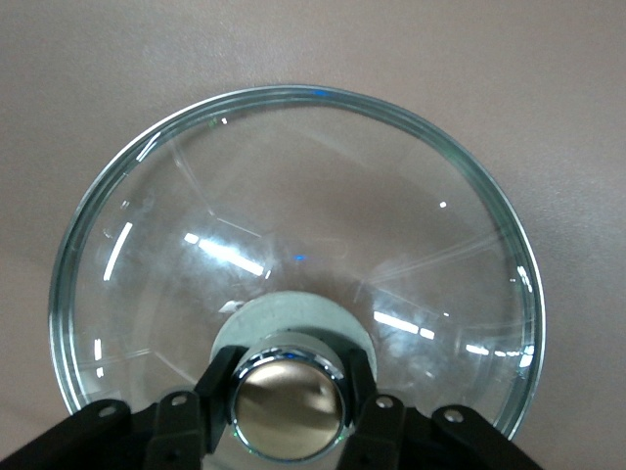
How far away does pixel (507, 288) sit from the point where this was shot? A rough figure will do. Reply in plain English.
About 0.18 m from the camera.

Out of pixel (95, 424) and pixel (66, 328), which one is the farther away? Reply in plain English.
Pixel (66, 328) is farther.

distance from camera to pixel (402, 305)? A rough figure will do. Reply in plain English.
It's roughly 0.19 m from the lens.

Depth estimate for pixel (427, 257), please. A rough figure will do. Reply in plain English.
It's about 0.18 m away.

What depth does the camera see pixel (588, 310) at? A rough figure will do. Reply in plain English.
Close to 0.19 m.

